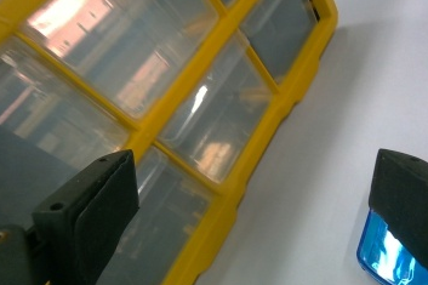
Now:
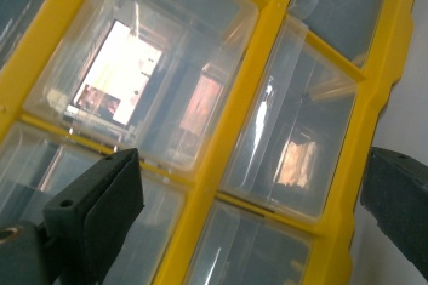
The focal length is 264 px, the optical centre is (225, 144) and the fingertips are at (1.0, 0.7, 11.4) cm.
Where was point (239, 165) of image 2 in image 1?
[176, 124]
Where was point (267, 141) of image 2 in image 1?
[200, 114]
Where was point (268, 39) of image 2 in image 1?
[219, 42]
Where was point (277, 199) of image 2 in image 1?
[197, 160]
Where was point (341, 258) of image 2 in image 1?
[229, 212]
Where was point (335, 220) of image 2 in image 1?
[232, 185]
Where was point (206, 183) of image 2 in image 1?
[148, 130]
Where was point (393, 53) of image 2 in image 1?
[300, 82]
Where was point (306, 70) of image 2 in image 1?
[241, 75]
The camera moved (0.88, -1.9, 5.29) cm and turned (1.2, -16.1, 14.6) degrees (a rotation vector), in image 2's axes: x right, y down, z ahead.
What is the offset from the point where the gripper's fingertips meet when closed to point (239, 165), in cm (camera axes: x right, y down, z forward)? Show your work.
Match in image 1: (176, 124)
Lens distortion: small
With the camera's turn undone = (176, 124) rotated by (-1.2, 16.1, -14.6) degrees = (247, 133)
Parallax in y = 133 - 165 = -32 px
Pixels from centre = 133 - 144 = -11 px
Depth = (focal length * move down - pixels from centre * move ahead) / parallax = (264 * (-1.9) - (-11) * 5.29) / (-32) = (-501.6 - (-58.19)) / (-32) = -443.41 / (-32) = 13.9 cm
Right of the camera = (x - centre x) * depth / focal length = (239 - 225) * 13.9 / 264 = 0.7 cm
Down from the camera = (y - centre y) * depth / focal length = (165 - 144) * 13.9 / 264 = 1.1 cm
Offset = (right, down, depth) - fingertips = (0.7, 1.1, 13.9) - (1.0, 0.7, 11.4) = (-0.3, 0.4, 2.5) cm
Between the fingers? no
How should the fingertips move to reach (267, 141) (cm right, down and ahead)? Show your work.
Match in image 1: (200, 114)
Lens distortion: small
With the camera's turn undone = (200, 114) rotated by (-1.2, 16.1, -14.6) degrees = (268, 117)
Parallax in y = 117 - 141 = -24 px
Pixels from centre = 117 - 144 = -27 px
Depth = (focal length * move down - pixels from centre * move ahead) / parallax = (264 * (-1.9) - (-27) * 5.29) / (-24) = (-501.6 - (-142.83)) / (-24) = -358.77 / (-24) = 14.9 cm
Right of the camera = (x - centre x) * depth / focal length = (267 - 225) * 14.9 / 264 = 2.4 cm
Down from the camera = (y - centre y) * depth / focal length = (141 - 144) * 14.9 / 264 = -0.2 cm
Offset = (right, down, depth) - fingertips = (2.4, -0.2, 14.9) - (1.0, 0.7, 11.4) = (1.4, -0.9, 3.5) cm
Between the fingers? no
